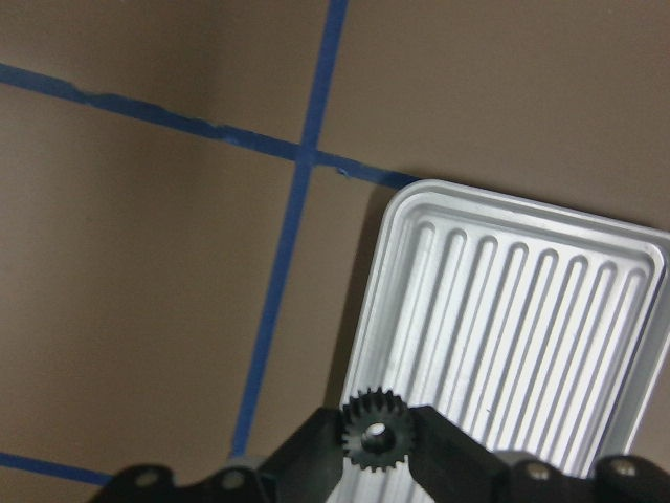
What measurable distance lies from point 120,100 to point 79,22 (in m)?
0.04

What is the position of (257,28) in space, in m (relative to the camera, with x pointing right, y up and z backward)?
(-0.046, 0.119, -0.261)

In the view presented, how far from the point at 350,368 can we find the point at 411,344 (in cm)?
4.2

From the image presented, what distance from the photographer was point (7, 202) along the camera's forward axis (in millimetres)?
276

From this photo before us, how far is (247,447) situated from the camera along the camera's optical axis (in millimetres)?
320

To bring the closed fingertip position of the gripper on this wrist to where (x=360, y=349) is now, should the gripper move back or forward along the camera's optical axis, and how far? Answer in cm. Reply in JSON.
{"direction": "forward", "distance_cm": 14.7}

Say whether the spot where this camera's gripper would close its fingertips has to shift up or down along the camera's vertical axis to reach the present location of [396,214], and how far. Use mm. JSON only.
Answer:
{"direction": "up", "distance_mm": 80}

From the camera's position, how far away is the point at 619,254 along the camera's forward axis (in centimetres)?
30.1

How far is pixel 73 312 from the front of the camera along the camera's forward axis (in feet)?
0.96

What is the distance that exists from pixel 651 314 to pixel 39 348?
1.274 feet

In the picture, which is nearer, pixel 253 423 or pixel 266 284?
pixel 266 284

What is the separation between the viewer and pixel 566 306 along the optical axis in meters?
0.31

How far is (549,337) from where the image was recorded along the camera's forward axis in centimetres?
31.2

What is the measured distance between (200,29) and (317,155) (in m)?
0.09

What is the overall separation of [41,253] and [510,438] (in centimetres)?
32.1

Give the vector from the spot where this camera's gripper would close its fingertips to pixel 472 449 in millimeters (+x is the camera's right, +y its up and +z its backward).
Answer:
(21, 11, 41)

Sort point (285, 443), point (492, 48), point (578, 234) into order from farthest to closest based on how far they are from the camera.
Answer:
point (578, 234) > point (492, 48) > point (285, 443)

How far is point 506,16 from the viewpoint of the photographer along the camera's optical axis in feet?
0.88

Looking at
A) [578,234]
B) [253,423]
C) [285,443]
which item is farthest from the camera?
[253,423]

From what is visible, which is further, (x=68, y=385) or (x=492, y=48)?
(x=68, y=385)

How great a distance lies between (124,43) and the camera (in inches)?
10.23

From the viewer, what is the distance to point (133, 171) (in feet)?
0.90

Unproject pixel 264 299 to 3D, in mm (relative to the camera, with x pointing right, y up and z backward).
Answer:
(-47, -31, -297)

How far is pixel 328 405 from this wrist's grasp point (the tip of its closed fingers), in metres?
0.16

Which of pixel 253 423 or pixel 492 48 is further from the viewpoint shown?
pixel 253 423

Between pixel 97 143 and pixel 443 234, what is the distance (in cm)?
20.6

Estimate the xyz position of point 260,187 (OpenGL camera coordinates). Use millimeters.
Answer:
(-47, 36, -281)
